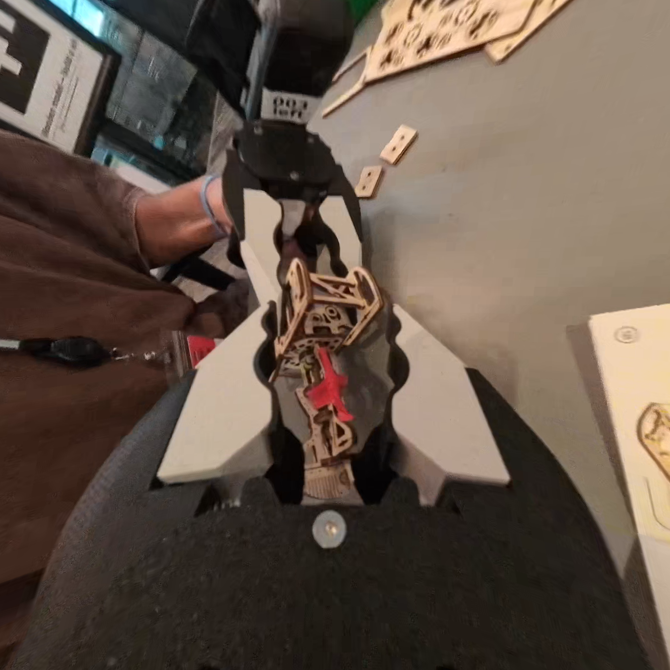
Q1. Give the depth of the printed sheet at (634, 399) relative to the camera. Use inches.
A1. 4.6 in

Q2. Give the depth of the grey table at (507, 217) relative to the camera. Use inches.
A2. 7.0 in

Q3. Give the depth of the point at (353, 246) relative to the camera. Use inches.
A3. 8.3 in

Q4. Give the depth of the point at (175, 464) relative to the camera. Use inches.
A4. 2.5 in

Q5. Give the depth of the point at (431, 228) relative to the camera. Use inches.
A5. 8.4 in

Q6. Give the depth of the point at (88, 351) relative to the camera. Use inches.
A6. 9.5 in

